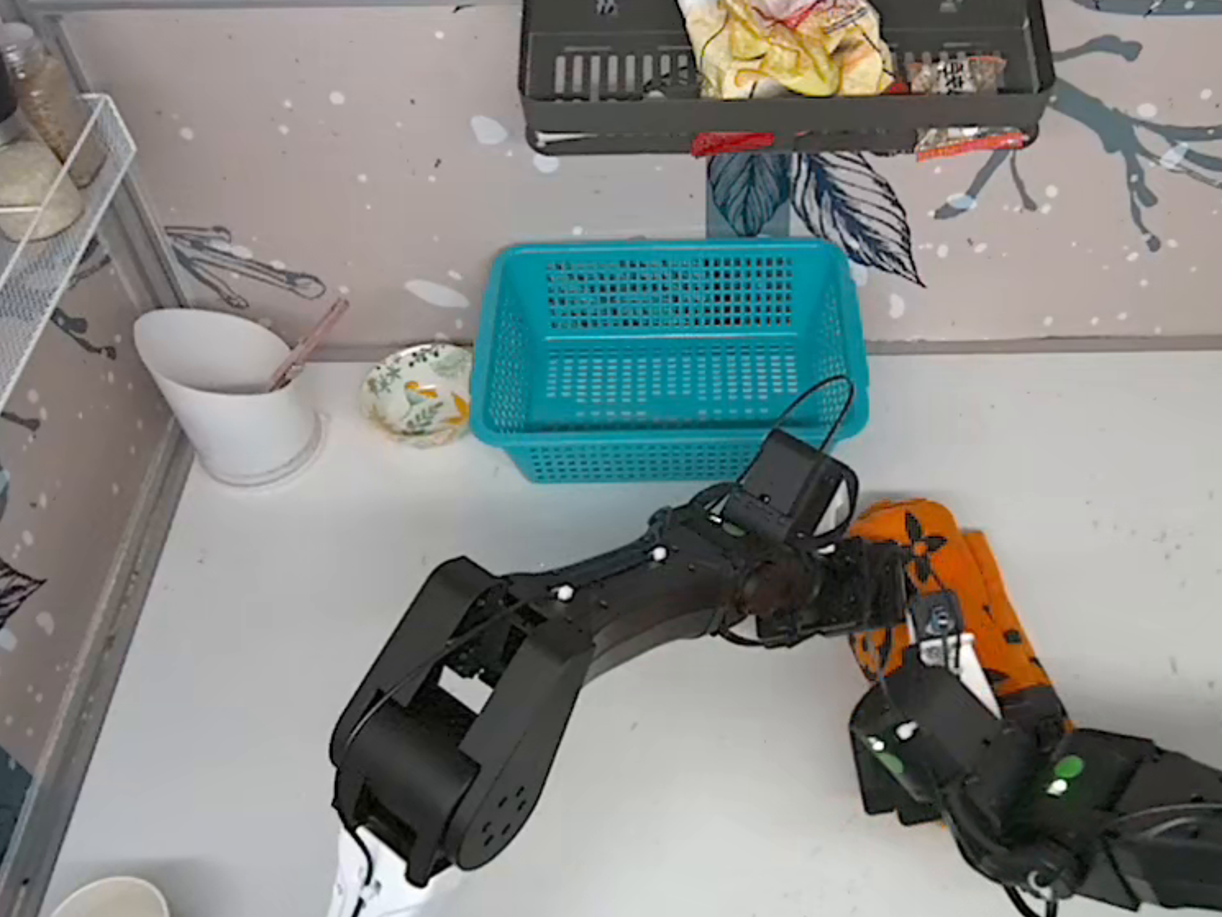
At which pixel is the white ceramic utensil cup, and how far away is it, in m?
(233, 383), 1.108 m
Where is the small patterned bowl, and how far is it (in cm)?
(422, 396), 118.7 cm
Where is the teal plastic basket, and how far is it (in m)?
(594, 361), 1.235 m
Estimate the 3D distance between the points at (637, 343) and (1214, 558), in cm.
59.3
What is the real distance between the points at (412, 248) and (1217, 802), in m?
0.897
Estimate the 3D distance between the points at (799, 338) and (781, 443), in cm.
42.4
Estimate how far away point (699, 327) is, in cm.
123.8
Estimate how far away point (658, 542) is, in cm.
73.1
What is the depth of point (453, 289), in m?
1.233
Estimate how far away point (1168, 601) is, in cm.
104.8
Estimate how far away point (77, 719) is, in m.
1.039
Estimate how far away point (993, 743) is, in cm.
66.4
